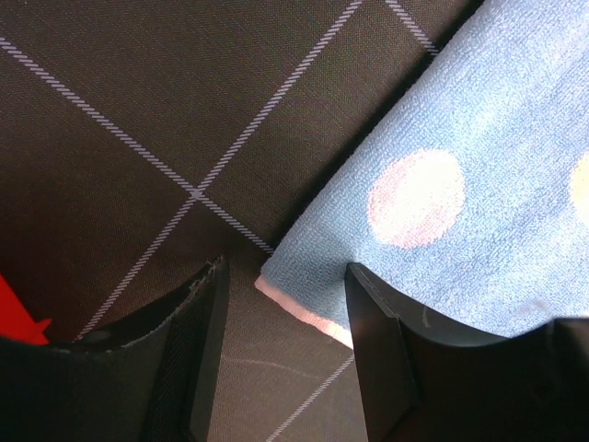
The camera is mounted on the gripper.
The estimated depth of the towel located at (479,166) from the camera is 15.0 cm.
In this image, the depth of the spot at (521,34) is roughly 13.3 cm.
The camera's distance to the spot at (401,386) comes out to 7.5 cm.
